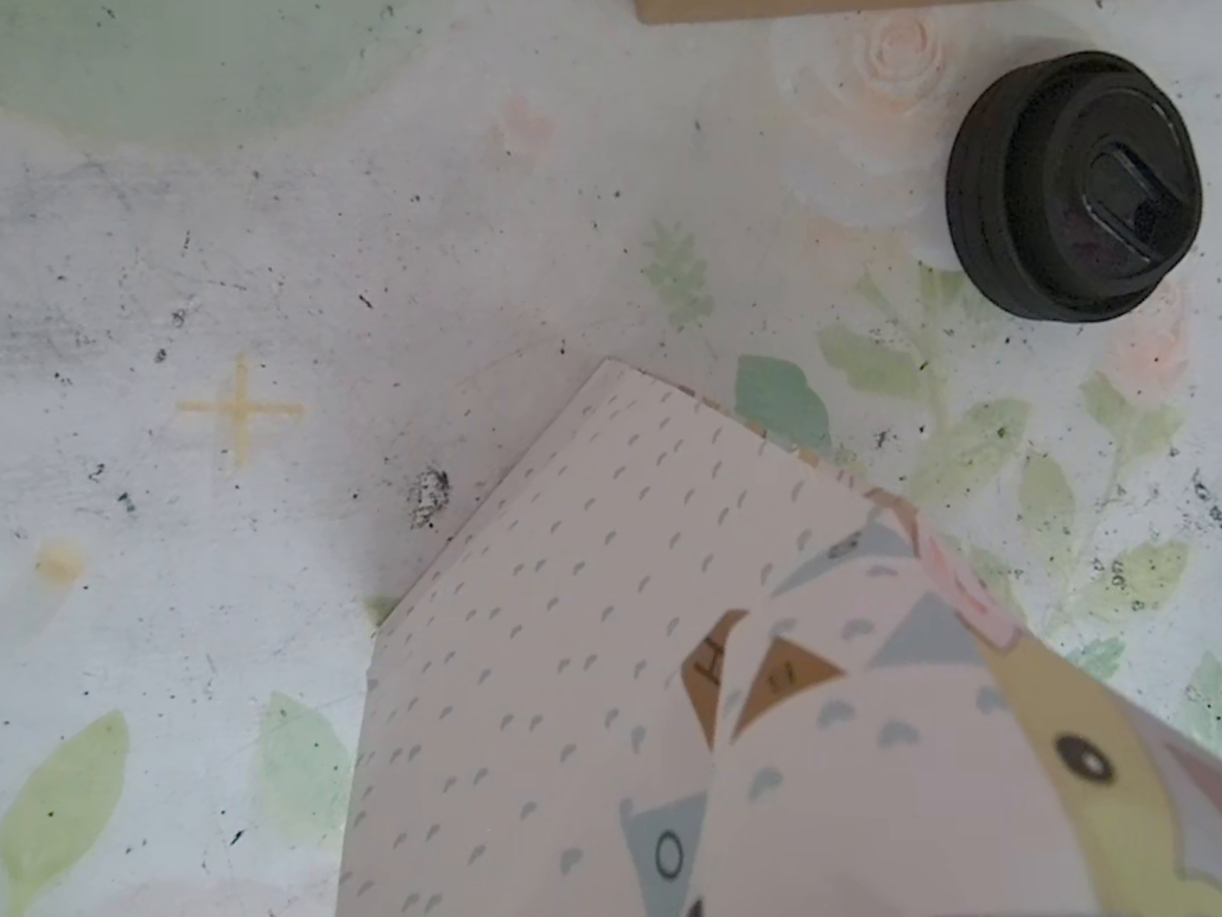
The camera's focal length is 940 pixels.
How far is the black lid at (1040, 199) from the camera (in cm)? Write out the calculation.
Actual span ≈ 9.0 cm
Edge pixels: (950, 223), (1195, 159)
Apparent span = √((1195 − 950)² + (223 − 159)²) = 253 px
Distance = focal length × actual span ÷ apparent span = 940 × 9.0 ÷ 253 = 33.4 cm
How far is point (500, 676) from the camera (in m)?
0.206
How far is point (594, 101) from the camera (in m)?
0.302
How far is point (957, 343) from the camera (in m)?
0.357
